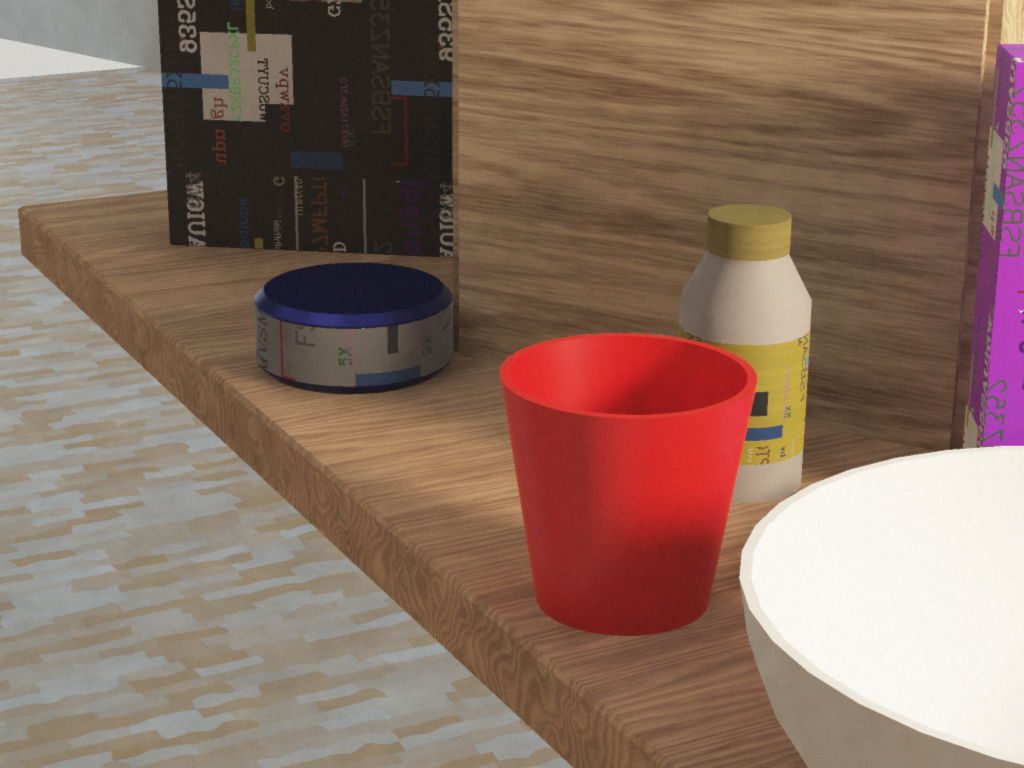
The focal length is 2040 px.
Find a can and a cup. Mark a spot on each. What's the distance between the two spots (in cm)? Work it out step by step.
Can: at (354, 327), depth ~ 84.0 cm
Cup: at (625, 476), depth ~ 61.7 cm
Offset across the image ~ 11.1 cm
Depth offset = 84.0 - 61.7 = 22.3 cm
Straight-line distance = sqrt(offset across the image**2 + depth offset**2) = sqrt(11.1**2 + 22.3**2) = 24.9 cm
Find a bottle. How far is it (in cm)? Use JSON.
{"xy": [761, 328], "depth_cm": 72.4}
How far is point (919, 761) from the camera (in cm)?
44.2
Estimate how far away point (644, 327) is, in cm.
84.9
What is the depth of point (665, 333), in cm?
84.5
